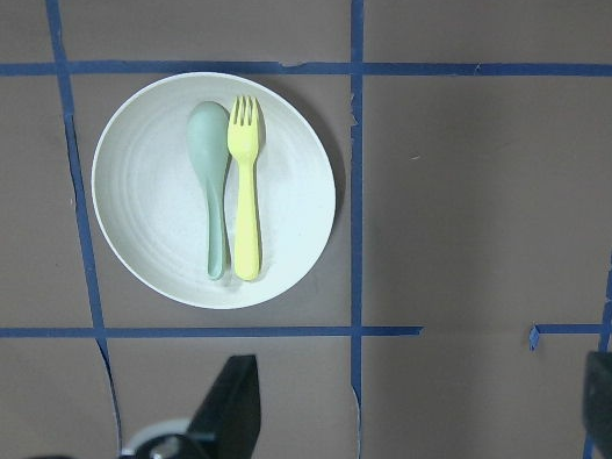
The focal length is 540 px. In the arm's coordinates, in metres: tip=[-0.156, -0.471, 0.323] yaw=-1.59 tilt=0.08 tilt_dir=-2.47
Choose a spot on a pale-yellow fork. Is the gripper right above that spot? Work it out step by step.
Pale-yellow fork: pixel (245, 189)
Going straight down, the gripper lands at: (383, 180)
Gap right in the image ≈ -0.117 m
Gap up in the image ≈ -0.003 m
Image right, in the arm's axes = (cos(yaw), sin(yaw)) = (cos(-1.59), sin(-1.59)) = (-0.019, -1.000)
Image up, in the arm's axes = (-sin(yaw), cos(yaw)) = (1.000, -0.019)
Move = gap right * image right + gap up * image up = -0.117 * (-0.019, -1.000) + (-0.003) * (1.000, -0.019) = (-0.001, 0.117) m
Target = tip + move = (-0.156, -0.471) + (-0.001, 0.117) = (-0.157, -0.354) m
Distance to move = sqrt((-0.001)^2 + 0.117^2) = 0.117 m
Lined up (within 0.02 m)? 0.117 >= 0.02, so no
